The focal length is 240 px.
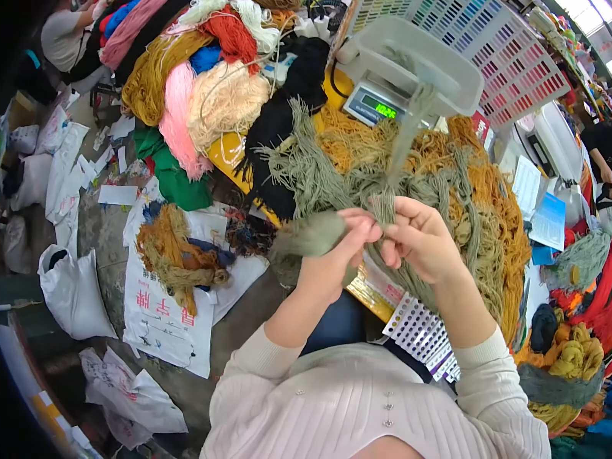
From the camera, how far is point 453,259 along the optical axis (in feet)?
0.677

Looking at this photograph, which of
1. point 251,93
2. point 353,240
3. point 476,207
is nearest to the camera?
point 353,240

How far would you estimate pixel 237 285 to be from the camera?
3.231ft

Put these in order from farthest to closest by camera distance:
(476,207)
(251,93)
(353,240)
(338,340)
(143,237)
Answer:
(143,237), (338,340), (251,93), (476,207), (353,240)

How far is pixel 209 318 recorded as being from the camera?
3.126 ft

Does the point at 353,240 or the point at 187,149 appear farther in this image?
the point at 187,149

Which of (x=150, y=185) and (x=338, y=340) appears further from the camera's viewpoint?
(x=150, y=185)

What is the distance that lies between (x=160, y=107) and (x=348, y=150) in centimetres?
37.0

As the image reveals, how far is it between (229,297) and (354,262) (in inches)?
33.69

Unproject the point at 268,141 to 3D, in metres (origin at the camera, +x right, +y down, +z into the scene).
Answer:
(-0.071, -0.159, 0.406)

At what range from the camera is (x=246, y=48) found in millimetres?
339

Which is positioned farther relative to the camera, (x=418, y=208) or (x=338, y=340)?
(x=338, y=340)

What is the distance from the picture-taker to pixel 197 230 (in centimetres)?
97.9

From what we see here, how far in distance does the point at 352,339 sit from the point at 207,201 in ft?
1.980

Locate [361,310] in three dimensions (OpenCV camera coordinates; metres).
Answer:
(0.124, 0.186, 0.507)

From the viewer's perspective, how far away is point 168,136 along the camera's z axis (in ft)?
1.343

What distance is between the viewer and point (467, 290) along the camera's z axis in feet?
0.706

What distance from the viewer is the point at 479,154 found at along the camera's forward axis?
39.6cm

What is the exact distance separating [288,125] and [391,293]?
386 mm

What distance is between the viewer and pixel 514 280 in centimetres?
39.2

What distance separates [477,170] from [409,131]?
18.8 cm

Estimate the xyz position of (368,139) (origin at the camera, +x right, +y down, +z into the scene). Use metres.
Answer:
(0.113, -0.170, 0.407)

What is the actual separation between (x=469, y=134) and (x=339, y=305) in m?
0.484
